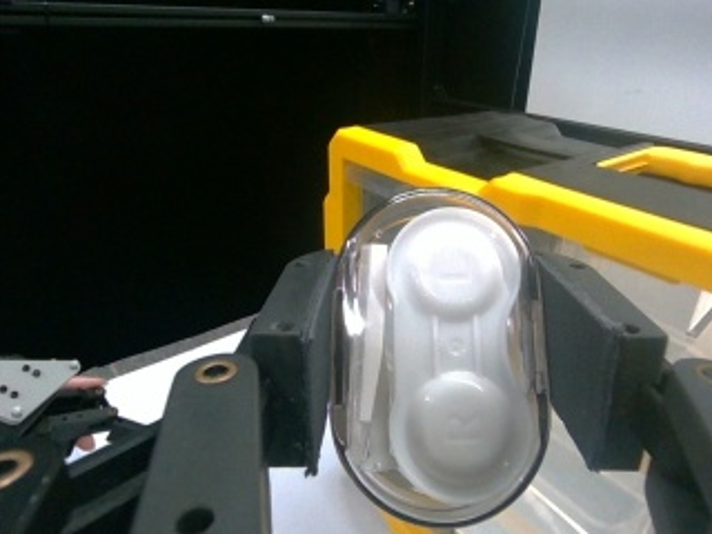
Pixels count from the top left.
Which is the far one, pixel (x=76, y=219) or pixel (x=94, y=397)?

pixel (x=76, y=219)

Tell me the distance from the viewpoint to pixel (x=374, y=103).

1.438 metres

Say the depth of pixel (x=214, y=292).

1.406 metres

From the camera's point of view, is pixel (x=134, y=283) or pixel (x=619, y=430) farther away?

pixel (x=134, y=283)

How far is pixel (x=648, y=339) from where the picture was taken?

0.065 metres

